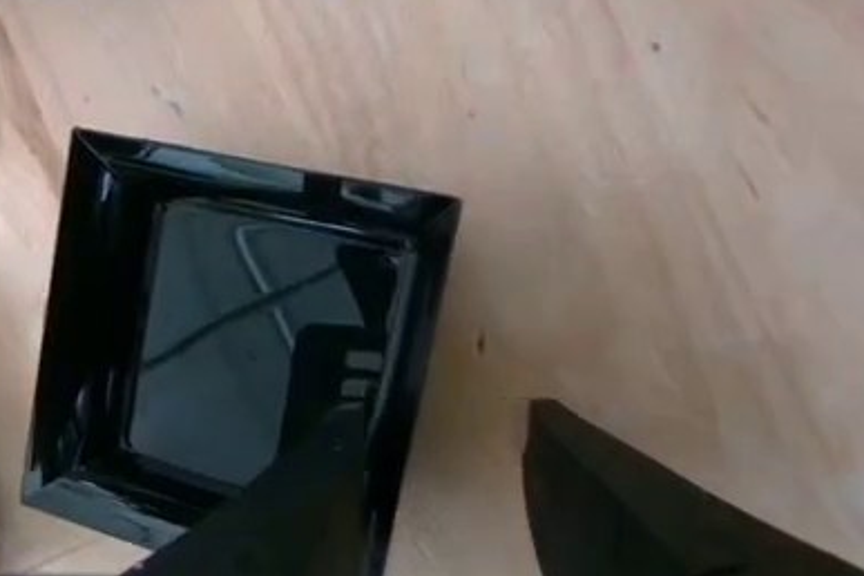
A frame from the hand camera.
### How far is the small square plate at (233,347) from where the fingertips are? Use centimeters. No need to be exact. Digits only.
3

